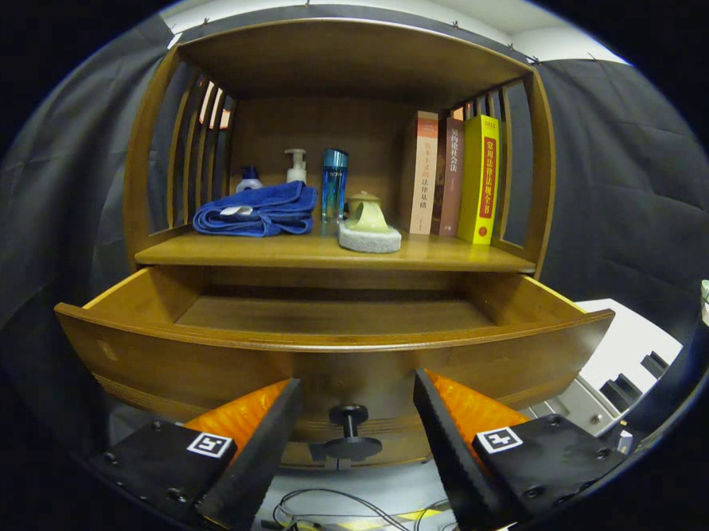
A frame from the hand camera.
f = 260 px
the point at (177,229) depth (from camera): 36.0 centimetres
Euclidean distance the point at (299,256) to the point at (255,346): 16.7 centimetres
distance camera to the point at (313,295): 44.9 centimetres
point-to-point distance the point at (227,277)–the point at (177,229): 14.8 centimetres
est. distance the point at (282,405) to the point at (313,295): 35.2 centimetres
